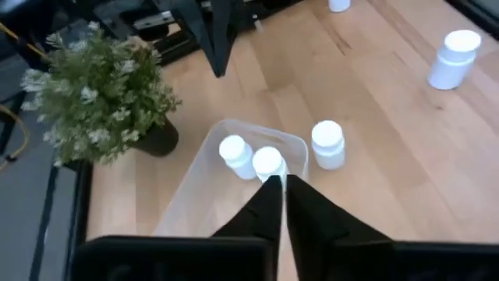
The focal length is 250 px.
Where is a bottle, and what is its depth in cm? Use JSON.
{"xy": [456, 55], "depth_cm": 30.4}
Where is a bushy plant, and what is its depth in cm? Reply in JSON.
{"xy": [104, 97], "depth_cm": 30.3}
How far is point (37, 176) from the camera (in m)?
1.820
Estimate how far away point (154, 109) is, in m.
0.336
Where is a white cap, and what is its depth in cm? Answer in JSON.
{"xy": [463, 40], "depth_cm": 30.0}
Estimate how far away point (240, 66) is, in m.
0.501
